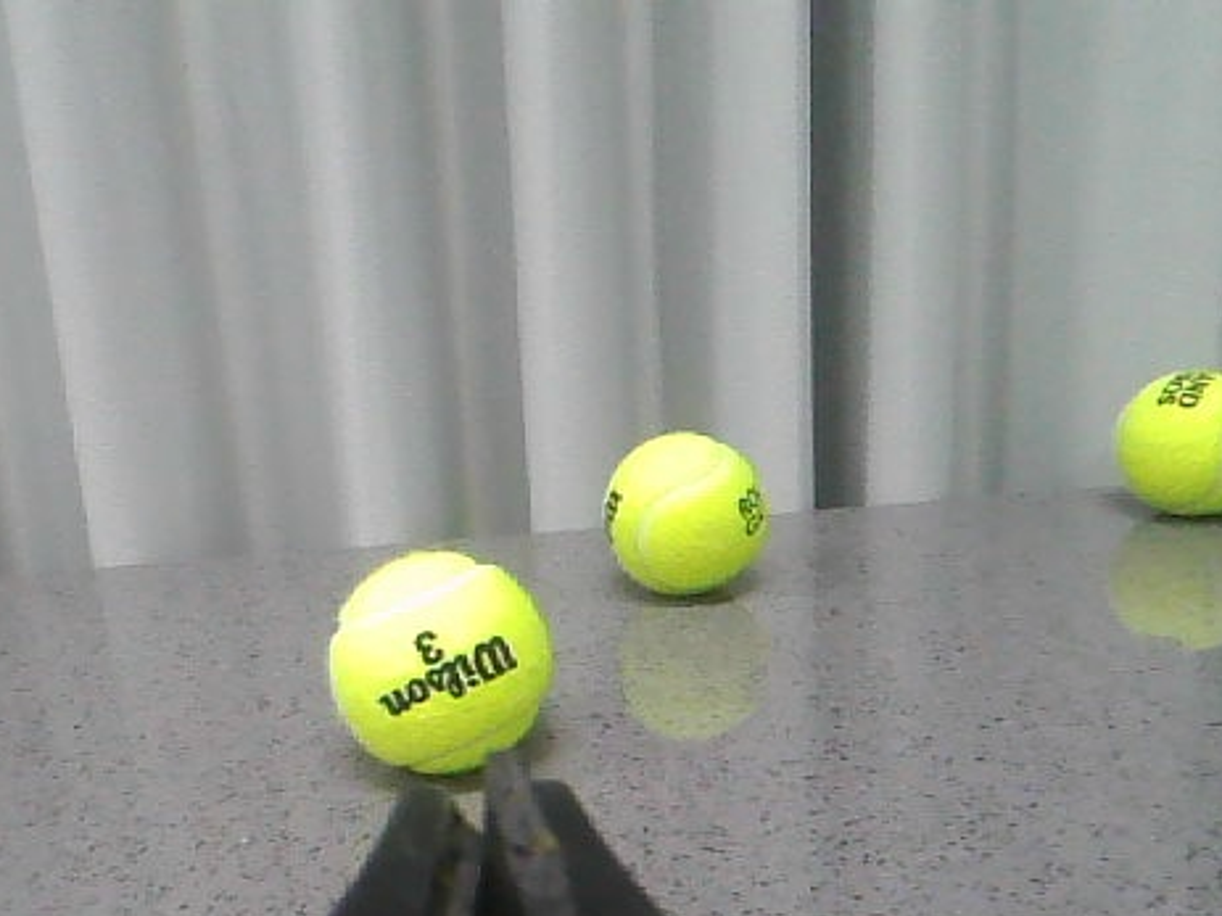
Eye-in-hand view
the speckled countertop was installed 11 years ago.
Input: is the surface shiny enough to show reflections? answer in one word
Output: yes
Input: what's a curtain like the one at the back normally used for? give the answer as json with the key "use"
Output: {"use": "covering a window or screening off a space"}
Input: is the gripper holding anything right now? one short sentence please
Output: no, the gripper isn't holding anything.
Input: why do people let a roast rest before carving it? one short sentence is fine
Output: resting helps the meat hold onto its juices when it's cut.
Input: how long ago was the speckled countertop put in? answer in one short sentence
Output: it was installed 11 years ago.
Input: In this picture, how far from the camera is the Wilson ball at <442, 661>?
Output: approx. 371 millimeters
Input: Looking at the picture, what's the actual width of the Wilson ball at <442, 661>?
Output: approx. 66 millimeters
